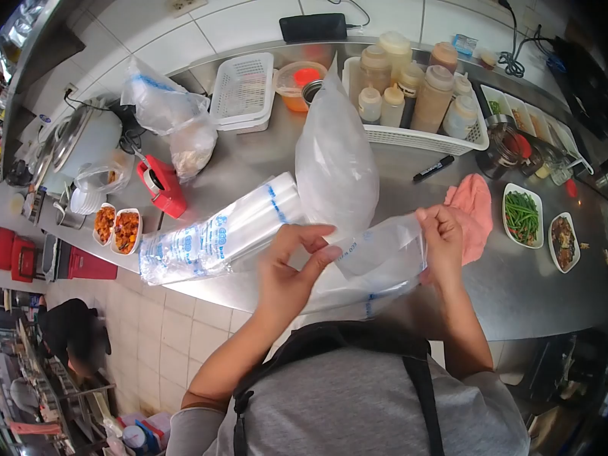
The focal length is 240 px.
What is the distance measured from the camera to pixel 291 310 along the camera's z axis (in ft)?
0.797

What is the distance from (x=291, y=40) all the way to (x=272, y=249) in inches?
23.03

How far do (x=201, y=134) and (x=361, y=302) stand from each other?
1.650ft

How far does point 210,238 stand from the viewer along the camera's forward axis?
480 millimetres

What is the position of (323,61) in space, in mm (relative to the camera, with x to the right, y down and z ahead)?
(61, -482, 550)

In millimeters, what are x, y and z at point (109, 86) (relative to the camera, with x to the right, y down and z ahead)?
(-848, -651, 616)

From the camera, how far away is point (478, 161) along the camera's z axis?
0.483 meters

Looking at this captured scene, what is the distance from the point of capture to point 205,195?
0.665 metres

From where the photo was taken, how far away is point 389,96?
1.302 ft

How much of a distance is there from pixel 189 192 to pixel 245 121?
28.1 centimetres

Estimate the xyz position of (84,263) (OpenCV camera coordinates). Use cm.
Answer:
(-177.9, 26.7, 125.6)

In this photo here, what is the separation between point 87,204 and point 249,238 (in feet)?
2.417

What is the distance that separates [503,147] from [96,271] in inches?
98.24

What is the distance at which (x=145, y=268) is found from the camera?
0.499 m

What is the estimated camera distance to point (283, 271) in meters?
0.237

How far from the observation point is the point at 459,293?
27.9 centimetres

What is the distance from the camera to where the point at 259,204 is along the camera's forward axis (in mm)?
520
